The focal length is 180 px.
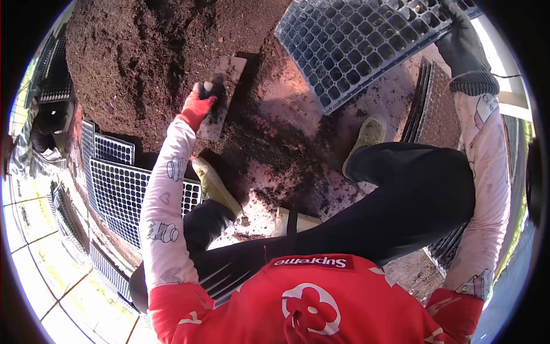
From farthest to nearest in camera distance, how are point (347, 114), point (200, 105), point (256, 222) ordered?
point (256, 222) > point (347, 114) > point (200, 105)

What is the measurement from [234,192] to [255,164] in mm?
127

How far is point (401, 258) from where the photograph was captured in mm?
694

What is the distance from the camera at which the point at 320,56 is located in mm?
263

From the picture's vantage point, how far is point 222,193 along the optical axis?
21.24 inches

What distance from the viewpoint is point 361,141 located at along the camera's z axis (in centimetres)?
49.1

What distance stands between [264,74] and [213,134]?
25.2cm

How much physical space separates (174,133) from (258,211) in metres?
0.41

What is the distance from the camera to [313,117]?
1.714ft

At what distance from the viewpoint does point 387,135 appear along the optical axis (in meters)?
0.52

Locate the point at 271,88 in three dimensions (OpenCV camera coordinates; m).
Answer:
(-0.002, -0.295, 0.496)

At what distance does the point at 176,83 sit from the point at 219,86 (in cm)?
18.6

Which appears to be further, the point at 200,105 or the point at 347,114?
the point at 347,114

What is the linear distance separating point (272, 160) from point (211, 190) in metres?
0.21

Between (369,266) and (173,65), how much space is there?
0.70 metres

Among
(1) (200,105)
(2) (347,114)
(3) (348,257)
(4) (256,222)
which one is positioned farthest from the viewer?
(4) (256,222)

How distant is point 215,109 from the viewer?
0.42 m

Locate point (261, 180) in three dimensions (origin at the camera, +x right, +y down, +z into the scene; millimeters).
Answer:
(-34, -6, 595)

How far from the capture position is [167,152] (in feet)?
0.97

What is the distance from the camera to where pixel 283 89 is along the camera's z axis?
0.50m

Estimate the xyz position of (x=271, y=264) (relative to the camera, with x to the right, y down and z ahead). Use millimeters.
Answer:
(0, 121, 238)

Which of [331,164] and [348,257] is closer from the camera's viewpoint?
[348,257]
